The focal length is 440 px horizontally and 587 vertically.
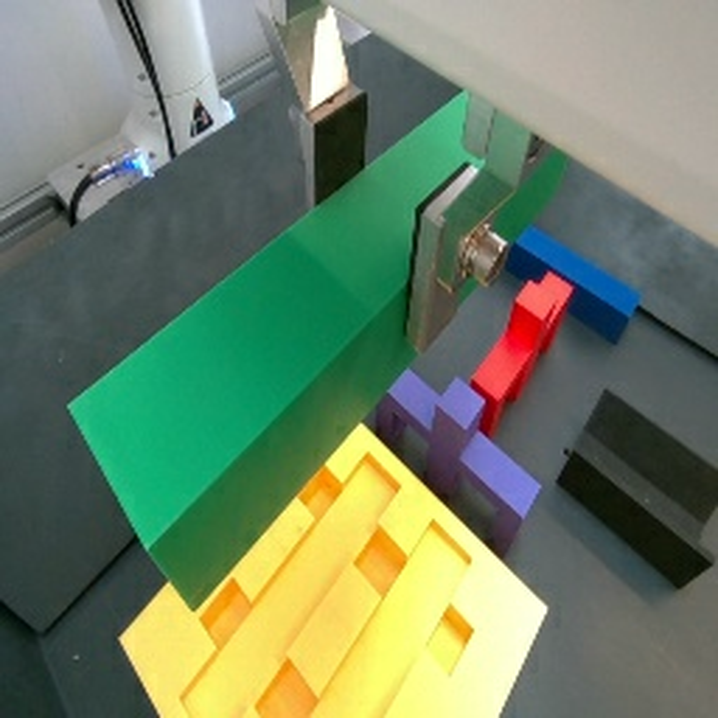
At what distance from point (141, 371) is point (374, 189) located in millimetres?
91

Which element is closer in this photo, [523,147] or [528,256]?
[523,147]

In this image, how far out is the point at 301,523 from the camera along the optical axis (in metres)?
0.366

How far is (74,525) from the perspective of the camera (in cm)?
38.4

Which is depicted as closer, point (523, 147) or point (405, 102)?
point (523, 147)

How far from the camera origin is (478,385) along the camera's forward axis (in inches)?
16.45

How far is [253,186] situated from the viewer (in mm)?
480

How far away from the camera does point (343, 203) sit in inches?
6.05

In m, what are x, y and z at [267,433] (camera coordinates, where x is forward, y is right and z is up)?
(0.114, -0.021, -0.014)

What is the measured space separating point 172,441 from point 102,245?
13.98 inches

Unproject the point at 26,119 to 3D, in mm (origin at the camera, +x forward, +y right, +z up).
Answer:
(761, -566, 319)

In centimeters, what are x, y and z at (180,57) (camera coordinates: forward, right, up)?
(52.0, -20.3, 27.3)

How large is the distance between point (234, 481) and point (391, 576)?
11.22 inches

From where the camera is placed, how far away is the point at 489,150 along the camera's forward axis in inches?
4.57

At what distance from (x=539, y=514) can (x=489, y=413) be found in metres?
0.087

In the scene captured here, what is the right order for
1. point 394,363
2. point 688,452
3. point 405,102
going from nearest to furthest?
point 394,363
point 688,452
point 405,102

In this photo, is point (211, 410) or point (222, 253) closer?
point (211, 410)

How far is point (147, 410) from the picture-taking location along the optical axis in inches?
4.42

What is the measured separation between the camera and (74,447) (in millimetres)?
385

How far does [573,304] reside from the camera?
0.539m

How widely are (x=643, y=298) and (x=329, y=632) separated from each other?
48.5 centimetres

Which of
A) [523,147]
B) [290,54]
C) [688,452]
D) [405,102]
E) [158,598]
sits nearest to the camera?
[523,147]

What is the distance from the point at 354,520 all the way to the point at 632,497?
0.241m
